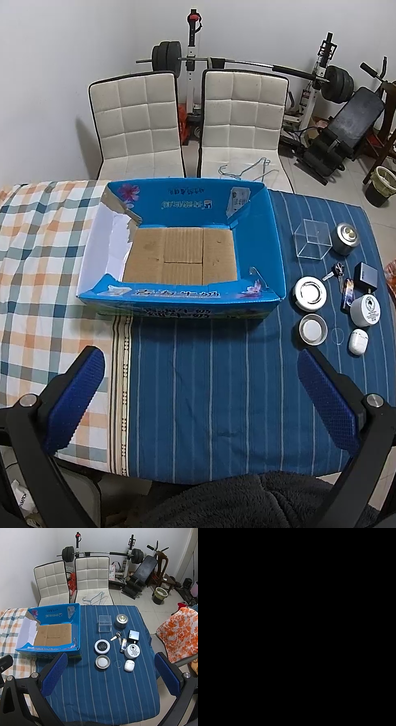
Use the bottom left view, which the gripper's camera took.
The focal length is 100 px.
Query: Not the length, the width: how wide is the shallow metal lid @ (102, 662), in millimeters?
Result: About 65 mm, judging by the image.
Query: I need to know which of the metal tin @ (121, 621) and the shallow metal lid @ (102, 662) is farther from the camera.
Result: The metal tin, by depth.
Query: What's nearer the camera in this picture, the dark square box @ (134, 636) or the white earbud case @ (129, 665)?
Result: The nearer one is the white earbud case.
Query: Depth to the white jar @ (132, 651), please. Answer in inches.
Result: That's 18.5 in.
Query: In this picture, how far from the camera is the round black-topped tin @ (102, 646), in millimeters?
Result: 487 mm, roughly.
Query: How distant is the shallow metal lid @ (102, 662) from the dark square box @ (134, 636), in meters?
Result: Approximately 0.207 m.
